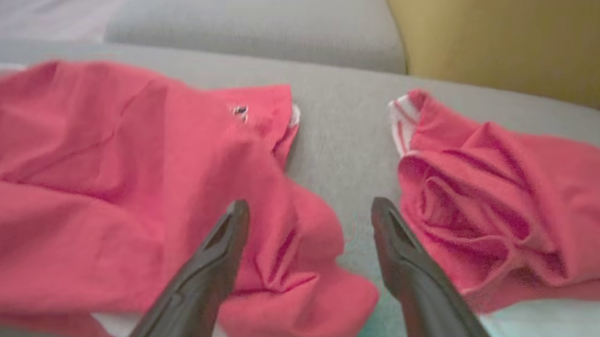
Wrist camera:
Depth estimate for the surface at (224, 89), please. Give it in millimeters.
267 millimeters

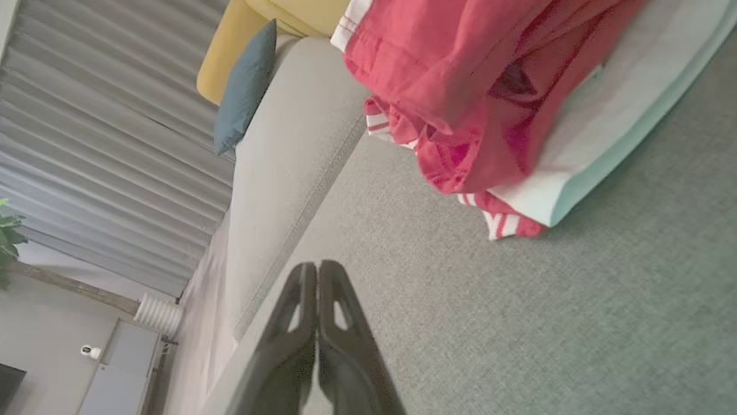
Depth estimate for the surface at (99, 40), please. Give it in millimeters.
3218 millimeters

